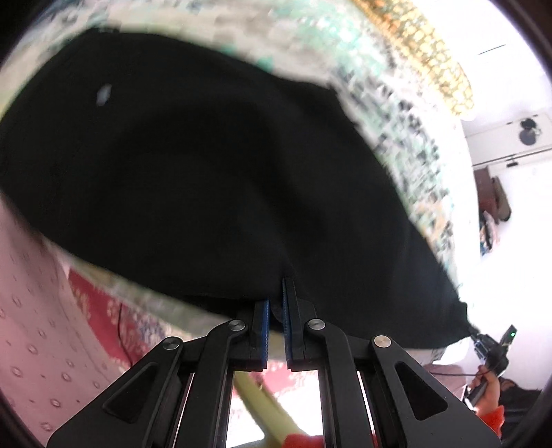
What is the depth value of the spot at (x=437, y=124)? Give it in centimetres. 53.3
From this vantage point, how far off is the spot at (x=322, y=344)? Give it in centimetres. 6.6
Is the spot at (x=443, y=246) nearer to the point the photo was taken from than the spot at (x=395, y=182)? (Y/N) N.
